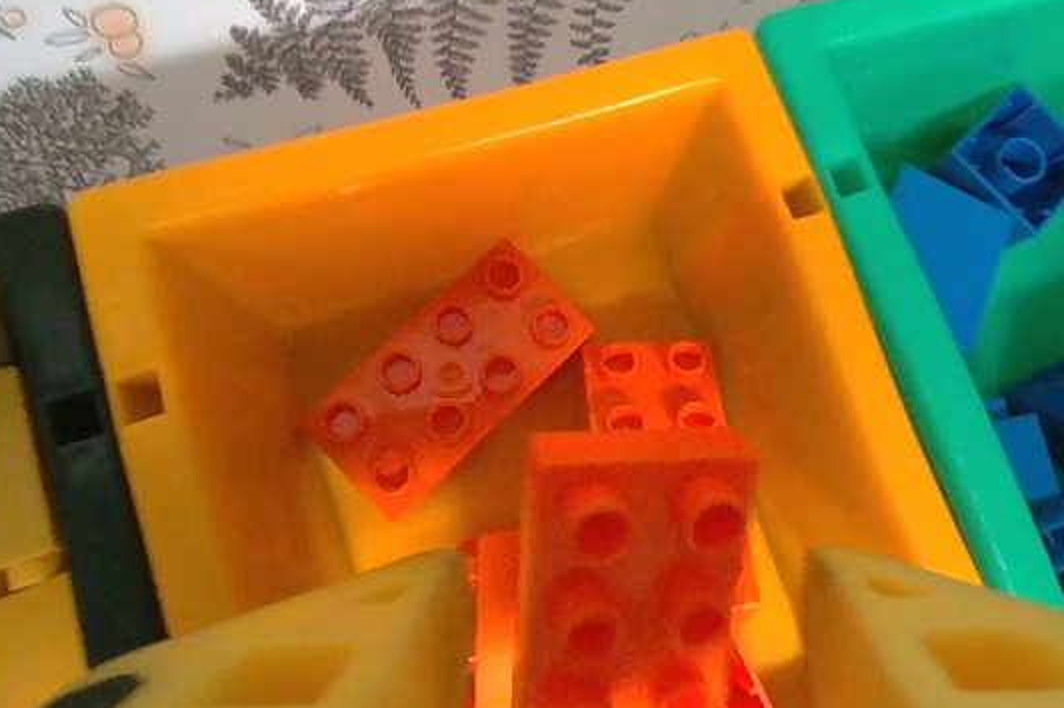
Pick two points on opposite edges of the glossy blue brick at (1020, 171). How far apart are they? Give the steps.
Real size ≈ 3.0 cm
Edge pixels: (977, 129), (1057, 207)
Apparent size = √((1057 − 977)² + (207 − 129)²) = 112 px
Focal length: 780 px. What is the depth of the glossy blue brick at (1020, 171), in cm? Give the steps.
Distance from the camera = focal length × real size ÷ apparent size = 780 × 3.0 ÷ 112 = 20.9 cm
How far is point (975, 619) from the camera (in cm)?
7.1
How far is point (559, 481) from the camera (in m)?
0.093
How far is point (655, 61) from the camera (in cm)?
14.0
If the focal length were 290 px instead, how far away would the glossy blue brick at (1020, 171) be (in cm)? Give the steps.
Distance from the camera = focal length × real size ÷ apparent size = 290 × 3.0 ÷ 112 = 7.8 cm
